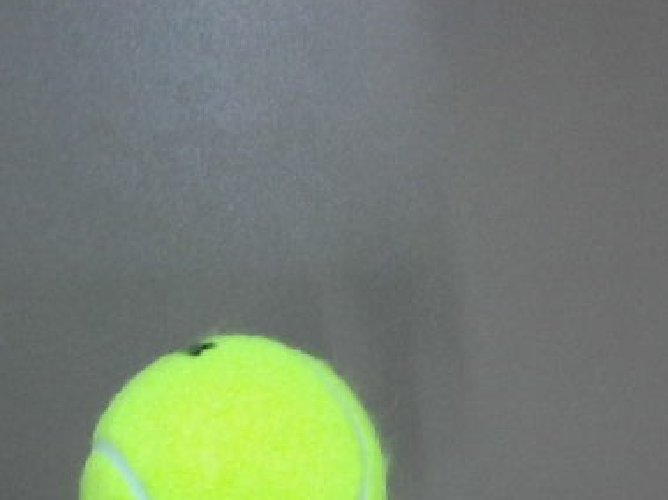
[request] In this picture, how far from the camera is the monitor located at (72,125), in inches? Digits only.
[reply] not visible
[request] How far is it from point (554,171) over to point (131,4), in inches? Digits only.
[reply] 5.3
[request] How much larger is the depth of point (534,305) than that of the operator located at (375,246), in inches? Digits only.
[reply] no operator in this image
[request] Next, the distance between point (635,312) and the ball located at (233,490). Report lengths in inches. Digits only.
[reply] 5.7
